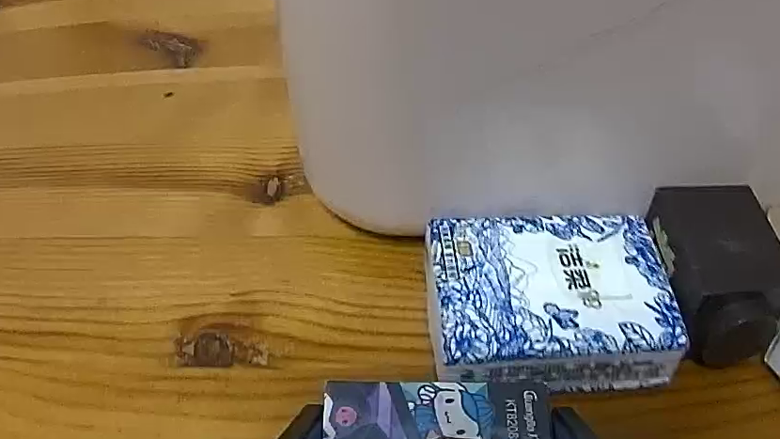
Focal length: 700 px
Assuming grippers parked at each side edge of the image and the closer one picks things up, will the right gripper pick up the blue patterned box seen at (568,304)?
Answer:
yes
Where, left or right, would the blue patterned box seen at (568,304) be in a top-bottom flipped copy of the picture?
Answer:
right
